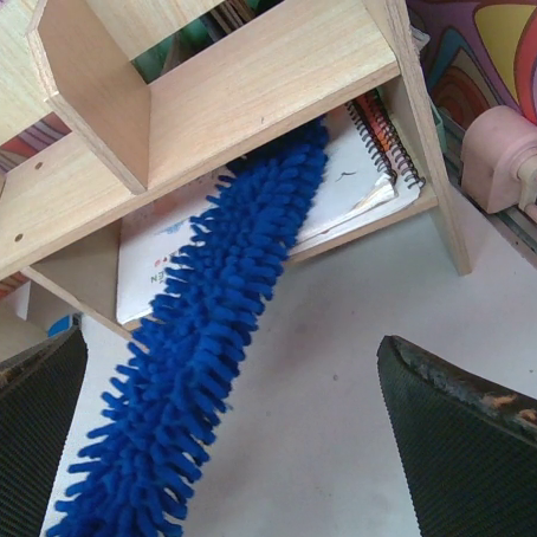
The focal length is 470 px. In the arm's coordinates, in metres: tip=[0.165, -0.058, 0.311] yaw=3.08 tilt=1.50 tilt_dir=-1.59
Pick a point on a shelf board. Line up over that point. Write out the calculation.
Shelf board: at (304, 58)
Going straight down, the gripper lands at: (419, 508)
Gap right in the image ~ 0.022 m (measured parallel to the ground, though from here the point appears left of the landing spot)
Gap up in the image ~ 0.242 m
Image right, in the arm's axes = (cos(yaw), sin(yaw)) = (cos(3.08), sin(3.08)) = (-0.998, 0.062)
Image up, in the arm's axes = (-sin(yaw), cos(yaw)) = (-0.062, -0.998)
Move = gap right * image right + gap up * image up = 0.022 * (-0.998, 0.062) + 0.242 * (-0.062, -0.998) = (-0.037, -0.240) m
New position = tip + move = (0.165, -0.058) + (-0.037, -0.240) = (0.128, -0.298) m
Distance to move = sqrt((-0.037)**2 + (-0.240)**2) = 0.243 m
Lined up already (within 0.02 m)? 0.243 >= 0.02, so no
